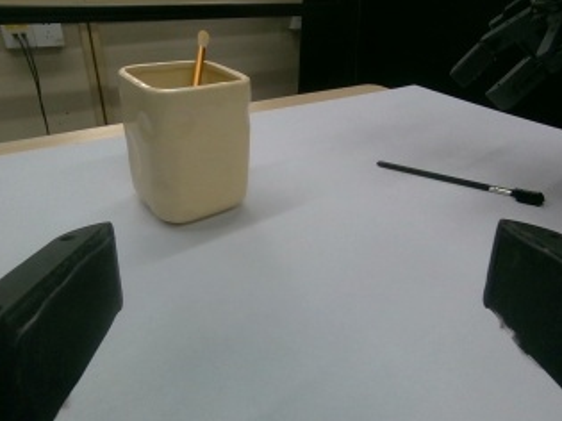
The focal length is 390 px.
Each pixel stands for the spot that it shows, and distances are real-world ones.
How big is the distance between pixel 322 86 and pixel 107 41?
0.82m

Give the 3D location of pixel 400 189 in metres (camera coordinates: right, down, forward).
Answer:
(0.118, -0.020, 0.387)

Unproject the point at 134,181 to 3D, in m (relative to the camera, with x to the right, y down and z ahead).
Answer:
(-0.124, -0.025, 0.322)

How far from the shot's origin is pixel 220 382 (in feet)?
0.64

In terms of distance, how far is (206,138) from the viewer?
0.28 m

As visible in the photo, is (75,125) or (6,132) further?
(75,125)

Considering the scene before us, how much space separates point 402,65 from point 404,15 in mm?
159

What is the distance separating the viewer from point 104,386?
18.9 cm

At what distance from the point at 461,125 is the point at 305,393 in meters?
0.49

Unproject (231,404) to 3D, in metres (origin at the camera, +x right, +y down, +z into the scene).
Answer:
(-0.025, 0.095, 0.187)

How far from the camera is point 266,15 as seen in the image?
1.27 m

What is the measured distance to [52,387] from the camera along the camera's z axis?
6.7cm

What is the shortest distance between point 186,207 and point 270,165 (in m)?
0.14

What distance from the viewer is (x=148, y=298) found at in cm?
24.1

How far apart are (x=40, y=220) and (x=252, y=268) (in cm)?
18.0

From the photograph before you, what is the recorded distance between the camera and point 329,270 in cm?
27.7

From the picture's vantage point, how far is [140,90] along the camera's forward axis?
0.25 m

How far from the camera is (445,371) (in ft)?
0.70

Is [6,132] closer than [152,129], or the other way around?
[152,129]

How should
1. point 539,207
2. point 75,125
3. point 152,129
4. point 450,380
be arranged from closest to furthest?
point 450,380
point 152,129
point 539,207
point 75,125

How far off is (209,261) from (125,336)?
7.9cm

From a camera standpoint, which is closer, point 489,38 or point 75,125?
point 489,38

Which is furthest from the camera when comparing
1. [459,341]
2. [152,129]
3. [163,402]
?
[152,129]
